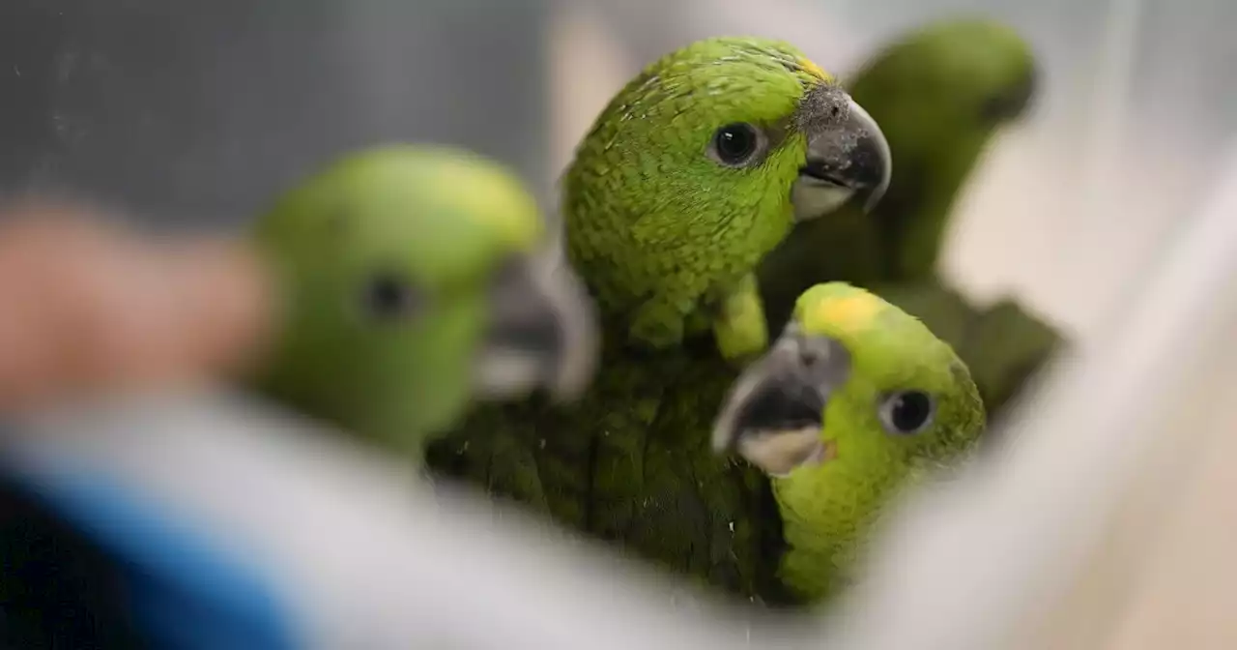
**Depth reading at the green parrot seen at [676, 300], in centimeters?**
34.3

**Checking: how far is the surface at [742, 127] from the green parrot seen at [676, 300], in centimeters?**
4.1

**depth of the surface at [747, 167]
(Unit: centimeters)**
33.0

